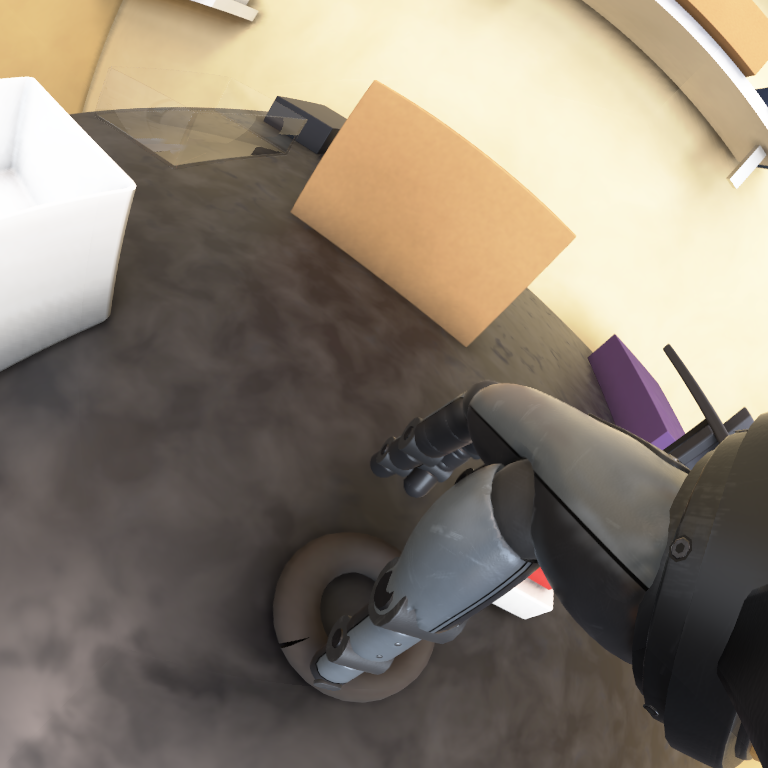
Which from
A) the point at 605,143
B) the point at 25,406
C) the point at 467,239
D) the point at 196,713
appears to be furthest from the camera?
the point at 605,143

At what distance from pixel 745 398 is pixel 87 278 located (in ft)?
5.480

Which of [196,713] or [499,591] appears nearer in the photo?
[499,591]

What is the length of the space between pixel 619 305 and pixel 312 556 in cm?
114.2

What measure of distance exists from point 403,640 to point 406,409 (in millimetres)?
218

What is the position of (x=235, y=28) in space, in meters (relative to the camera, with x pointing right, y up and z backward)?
(-0.467, 1.118, -0.794)

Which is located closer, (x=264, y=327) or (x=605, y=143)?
(x=264, y=327)

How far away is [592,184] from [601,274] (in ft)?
0.850

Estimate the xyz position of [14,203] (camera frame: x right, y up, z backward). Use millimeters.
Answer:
(-284, 139, -179)

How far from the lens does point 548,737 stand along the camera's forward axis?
0.171 m

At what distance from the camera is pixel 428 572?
87 mm

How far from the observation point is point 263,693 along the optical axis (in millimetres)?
125

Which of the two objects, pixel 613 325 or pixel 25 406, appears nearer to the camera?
pixel 25 406

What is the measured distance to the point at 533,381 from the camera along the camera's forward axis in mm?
512

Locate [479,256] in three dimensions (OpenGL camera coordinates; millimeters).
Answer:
(100, 133, -383)

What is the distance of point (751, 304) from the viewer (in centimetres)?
81.9

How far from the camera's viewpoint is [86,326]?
6.91 inches

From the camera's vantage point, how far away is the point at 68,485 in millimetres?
130

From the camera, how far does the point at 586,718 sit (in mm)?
194

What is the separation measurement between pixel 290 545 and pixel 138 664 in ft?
0.320

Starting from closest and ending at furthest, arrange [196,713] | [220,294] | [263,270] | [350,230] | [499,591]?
1. [499,591]
2. [196,713]
3. [220,294]
4. [263,270]
5. [350,230]

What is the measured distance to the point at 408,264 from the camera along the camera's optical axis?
40.9 centimetres

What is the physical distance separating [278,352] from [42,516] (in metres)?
0.184
